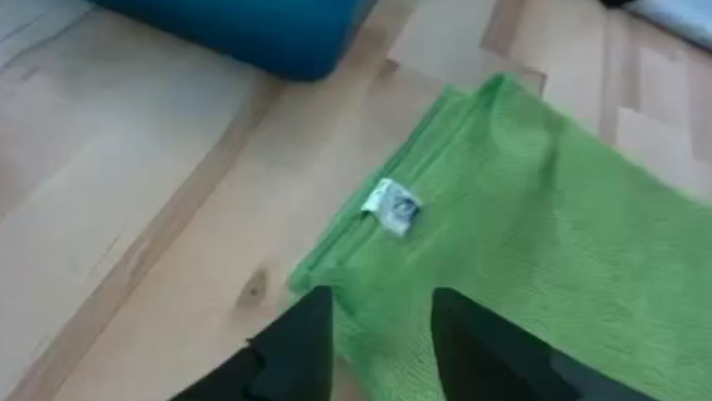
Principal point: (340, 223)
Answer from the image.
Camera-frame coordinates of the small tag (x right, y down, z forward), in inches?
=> 0.8, -0.3, 7.4
